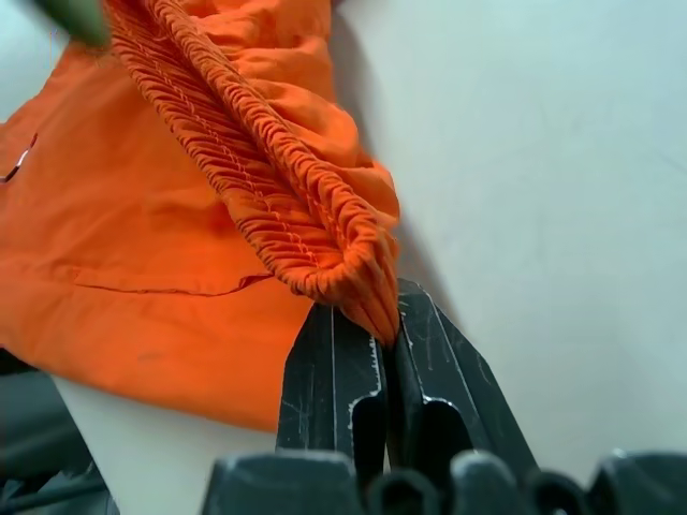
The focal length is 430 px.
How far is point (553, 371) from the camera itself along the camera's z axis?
5.53 inches

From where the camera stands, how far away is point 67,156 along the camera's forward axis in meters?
0.225

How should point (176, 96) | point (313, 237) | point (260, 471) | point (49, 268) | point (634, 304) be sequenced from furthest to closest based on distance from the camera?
point (49, 268) → point (634, 304) → point (176, 96) → point (313, 237) → point (260, 471)

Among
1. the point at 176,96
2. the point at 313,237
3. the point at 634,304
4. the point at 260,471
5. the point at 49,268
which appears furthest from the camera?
the point at 49,268

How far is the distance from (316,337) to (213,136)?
1.99 inches

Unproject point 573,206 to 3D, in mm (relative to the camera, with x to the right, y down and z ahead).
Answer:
(92, -20, 167)

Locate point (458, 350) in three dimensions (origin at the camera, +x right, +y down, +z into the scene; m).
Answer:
(0.018, 0.014, 0.066)

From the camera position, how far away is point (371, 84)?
219mm

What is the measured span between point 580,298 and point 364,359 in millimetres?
120

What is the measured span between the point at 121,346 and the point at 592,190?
0.643ft

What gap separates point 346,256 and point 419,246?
108 mm

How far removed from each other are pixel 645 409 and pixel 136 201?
8.46 inches

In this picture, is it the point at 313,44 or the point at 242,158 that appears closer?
the point at 242,158

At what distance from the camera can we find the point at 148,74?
101 millimetres

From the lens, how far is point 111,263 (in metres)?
0.187

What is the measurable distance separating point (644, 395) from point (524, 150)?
0.104 m

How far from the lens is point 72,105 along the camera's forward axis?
241 millimetres

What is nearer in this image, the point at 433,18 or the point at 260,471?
the point at 260,471

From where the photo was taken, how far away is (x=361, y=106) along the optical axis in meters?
0.213

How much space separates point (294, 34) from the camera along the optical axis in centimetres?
17.4

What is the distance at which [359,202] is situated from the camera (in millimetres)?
72

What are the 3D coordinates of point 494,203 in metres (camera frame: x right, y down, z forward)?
(0.062, -0.022, 0.172)

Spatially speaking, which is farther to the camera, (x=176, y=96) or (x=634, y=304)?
(x=634, y=304)
